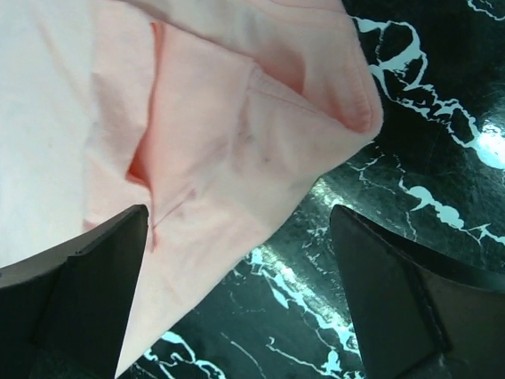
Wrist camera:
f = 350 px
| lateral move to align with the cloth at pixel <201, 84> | Left: 0.021 metres |
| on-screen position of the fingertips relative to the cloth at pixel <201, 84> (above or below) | Below |
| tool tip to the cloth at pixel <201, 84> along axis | 0.084 metres |
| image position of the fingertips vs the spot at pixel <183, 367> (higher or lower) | Higher |
